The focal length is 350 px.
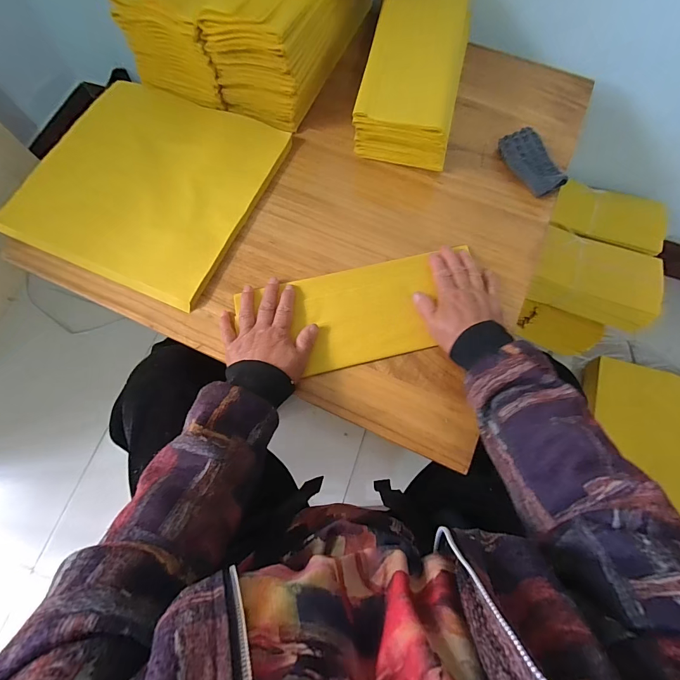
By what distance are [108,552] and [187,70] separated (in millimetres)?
591

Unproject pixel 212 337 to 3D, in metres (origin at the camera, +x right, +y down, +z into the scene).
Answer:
(-0.160, -0.004, 0.447)

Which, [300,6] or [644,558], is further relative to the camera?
[300,6]

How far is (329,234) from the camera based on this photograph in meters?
0.488

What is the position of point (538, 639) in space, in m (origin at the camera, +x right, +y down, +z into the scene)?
(0.097, 0.146, 0.175)

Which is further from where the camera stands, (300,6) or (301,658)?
(300,6)

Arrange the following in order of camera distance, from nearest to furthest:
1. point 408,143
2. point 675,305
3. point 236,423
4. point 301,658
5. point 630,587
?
point 301,658
point 630,587
point 236,423
point 408,143
point 675,305

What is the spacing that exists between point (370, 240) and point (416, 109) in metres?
0.176

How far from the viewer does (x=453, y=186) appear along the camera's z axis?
509mm

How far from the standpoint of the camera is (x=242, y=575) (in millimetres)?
234

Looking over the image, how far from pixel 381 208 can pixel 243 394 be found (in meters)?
0.323

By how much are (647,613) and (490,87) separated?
66.9 centimetres

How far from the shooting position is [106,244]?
1.547 feet

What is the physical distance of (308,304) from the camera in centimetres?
45.0

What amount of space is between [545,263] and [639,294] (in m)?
0.167

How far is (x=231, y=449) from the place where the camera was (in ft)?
1.064

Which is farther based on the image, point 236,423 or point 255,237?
point 255,237

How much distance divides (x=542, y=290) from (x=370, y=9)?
23.99 inches

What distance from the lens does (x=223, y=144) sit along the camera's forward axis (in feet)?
1.728

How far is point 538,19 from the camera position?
1004mm

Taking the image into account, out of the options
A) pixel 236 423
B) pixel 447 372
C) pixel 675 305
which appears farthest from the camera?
pixel 675 305

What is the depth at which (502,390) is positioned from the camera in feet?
1.122

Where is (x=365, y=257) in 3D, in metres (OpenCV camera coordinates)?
(0.035, -0.112, 0.478)
